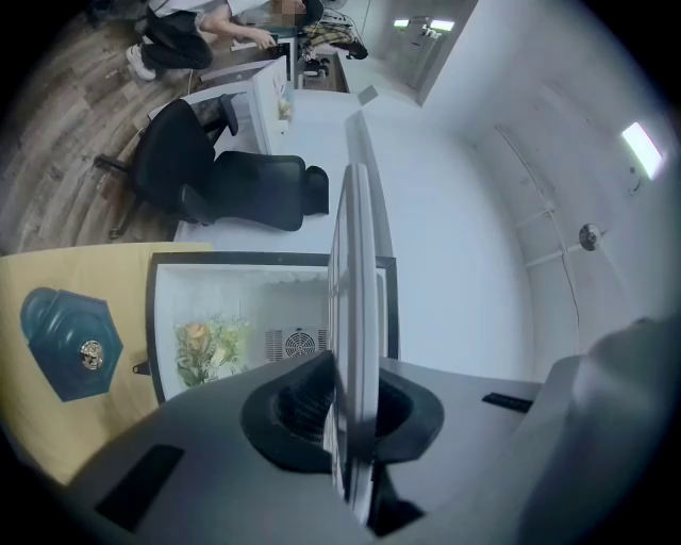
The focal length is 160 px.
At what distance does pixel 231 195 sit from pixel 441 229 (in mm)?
1196

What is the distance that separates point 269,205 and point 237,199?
162 millimetres

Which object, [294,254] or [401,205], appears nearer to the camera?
[294,254]

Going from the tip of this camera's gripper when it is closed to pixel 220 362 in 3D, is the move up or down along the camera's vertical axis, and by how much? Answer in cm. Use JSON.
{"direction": "down", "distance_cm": 12.6}

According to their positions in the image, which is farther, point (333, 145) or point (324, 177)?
point (333, 145)

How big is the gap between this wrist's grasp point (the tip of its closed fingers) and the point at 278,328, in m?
0.34

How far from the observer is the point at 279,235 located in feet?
2.63

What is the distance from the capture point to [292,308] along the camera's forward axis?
1.344 ft

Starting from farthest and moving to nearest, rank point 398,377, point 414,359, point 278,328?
point 414,359
point 278,328
point 398,377

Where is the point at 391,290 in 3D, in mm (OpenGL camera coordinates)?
(85, -30, -264)

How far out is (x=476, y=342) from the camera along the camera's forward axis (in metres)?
0.76

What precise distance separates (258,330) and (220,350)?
13.1 centimetres

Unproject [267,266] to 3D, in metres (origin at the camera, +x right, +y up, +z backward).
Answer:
(-0.108, 0.008, -0.226)

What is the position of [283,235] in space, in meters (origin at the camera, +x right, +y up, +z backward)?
(-0.299, 0.193, -0.807)

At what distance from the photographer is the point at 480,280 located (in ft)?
2.83

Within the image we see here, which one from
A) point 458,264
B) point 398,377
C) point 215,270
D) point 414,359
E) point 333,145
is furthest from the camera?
point 333,145

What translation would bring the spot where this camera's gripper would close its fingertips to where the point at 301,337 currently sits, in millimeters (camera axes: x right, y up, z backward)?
(-110, -119, -287)

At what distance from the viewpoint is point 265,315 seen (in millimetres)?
395

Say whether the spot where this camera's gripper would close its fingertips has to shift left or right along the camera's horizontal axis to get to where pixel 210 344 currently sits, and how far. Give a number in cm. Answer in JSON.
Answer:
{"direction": "left", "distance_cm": 24.9}

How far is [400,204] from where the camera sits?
0.89 metres

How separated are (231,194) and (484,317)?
1610mm

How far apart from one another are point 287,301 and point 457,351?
36.27 inches

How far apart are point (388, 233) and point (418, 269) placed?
249 mm

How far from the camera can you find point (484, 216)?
3.380 ft

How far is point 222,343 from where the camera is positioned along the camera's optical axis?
0.26m

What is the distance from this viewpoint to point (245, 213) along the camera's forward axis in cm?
68.8

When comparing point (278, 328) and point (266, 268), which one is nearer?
point (266, 268)
